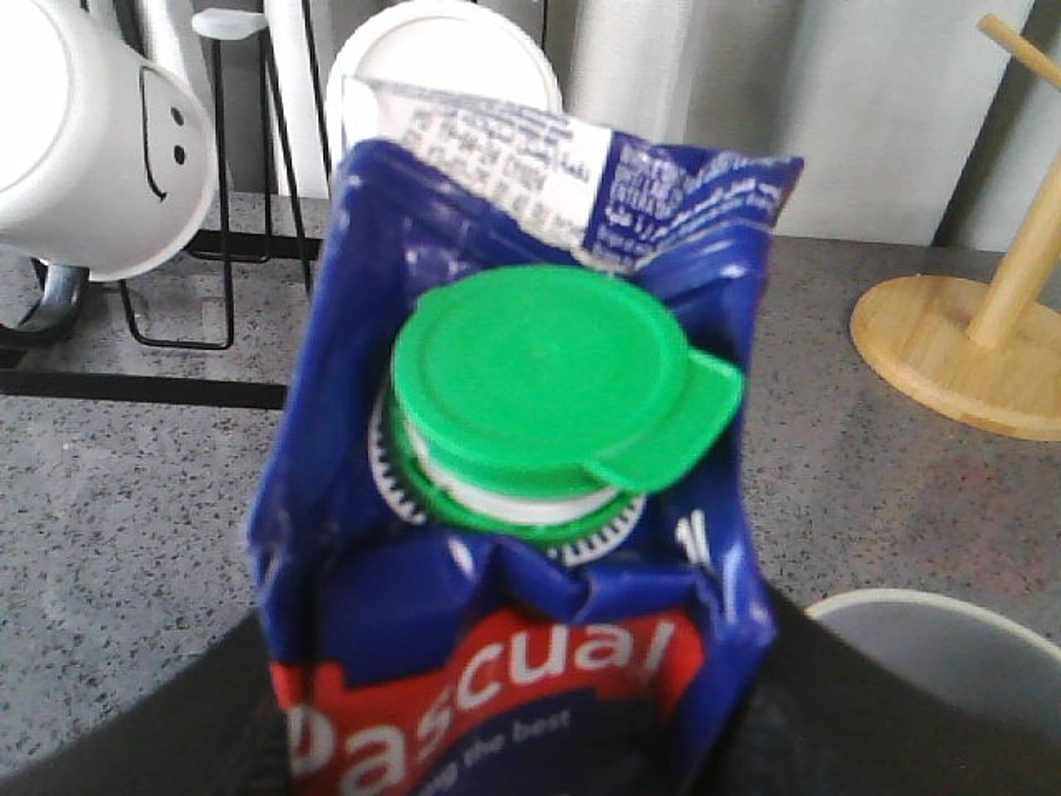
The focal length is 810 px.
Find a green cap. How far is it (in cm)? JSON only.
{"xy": [551, 382], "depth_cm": 7.3}
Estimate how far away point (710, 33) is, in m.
0.46
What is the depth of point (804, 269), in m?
0.50
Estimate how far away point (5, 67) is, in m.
0.26
